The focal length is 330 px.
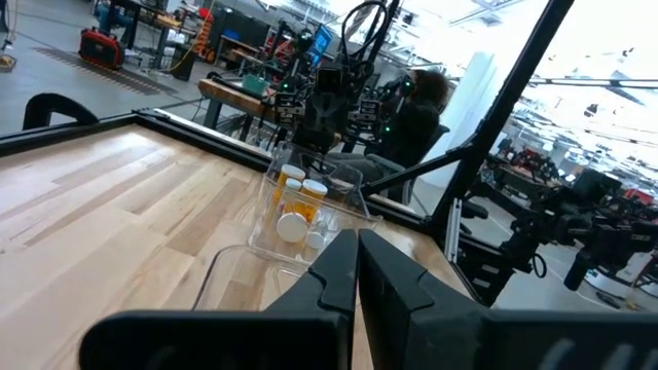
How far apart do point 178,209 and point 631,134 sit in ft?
17.951

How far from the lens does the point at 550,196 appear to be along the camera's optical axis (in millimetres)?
812

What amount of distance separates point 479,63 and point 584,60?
1.312m

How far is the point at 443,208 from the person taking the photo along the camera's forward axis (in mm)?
796

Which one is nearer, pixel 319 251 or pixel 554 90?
pixel 319 251

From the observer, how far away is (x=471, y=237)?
33.78 inches

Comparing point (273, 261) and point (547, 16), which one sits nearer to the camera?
point (273, 261)

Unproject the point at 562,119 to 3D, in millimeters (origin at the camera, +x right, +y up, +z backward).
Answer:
(3203, 938, -4553)

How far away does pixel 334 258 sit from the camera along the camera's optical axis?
3.23 inches

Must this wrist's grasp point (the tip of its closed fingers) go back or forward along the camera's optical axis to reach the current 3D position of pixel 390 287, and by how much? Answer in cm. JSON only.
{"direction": "back", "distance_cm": 3.9}

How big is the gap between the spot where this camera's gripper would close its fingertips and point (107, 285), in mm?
300

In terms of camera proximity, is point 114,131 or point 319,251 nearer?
point 319,251

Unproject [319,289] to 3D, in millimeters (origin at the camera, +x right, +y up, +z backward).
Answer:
(-2, -20, -66)

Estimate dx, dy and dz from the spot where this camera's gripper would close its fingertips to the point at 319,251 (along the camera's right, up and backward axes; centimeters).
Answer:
(-2.9, -8.0, -41.1)

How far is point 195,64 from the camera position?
5.237 meters

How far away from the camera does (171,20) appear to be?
15.716ft

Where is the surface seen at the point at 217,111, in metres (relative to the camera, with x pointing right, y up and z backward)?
(-0.652, 0.437, -1.906)

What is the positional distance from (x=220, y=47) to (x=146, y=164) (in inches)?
193.34

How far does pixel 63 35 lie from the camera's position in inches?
189.02

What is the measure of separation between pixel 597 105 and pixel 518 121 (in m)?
0.927

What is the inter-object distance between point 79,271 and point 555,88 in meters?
5.555

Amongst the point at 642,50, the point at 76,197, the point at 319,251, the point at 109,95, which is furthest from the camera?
the point at 642,50

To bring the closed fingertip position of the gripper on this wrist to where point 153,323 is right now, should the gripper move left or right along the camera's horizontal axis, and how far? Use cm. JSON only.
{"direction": "left", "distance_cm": 2.9}

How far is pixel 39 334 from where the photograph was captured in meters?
0.240

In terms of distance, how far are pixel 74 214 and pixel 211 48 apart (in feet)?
16.942

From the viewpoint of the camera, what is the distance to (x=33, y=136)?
46.5 cm

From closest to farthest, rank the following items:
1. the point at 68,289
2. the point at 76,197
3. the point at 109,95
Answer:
the point at 68,289, the point at 76,197, the point at 109,95
